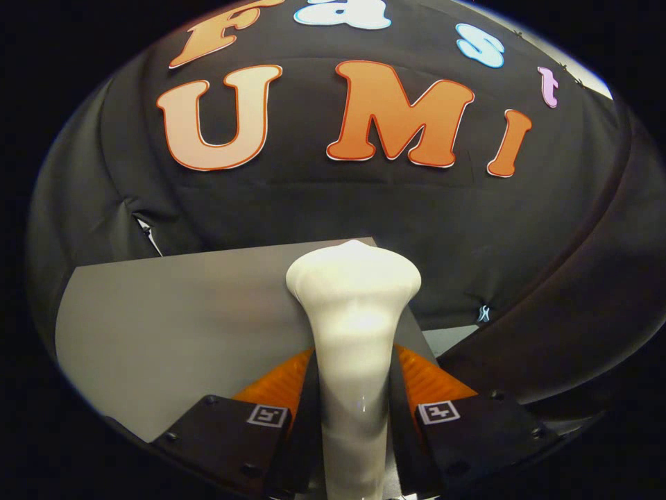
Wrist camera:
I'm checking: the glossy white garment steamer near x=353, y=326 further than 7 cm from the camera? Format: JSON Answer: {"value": true}
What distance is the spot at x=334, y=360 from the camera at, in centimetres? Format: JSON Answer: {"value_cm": 11.4}
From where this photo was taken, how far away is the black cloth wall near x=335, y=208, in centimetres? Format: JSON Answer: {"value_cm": 64.3}
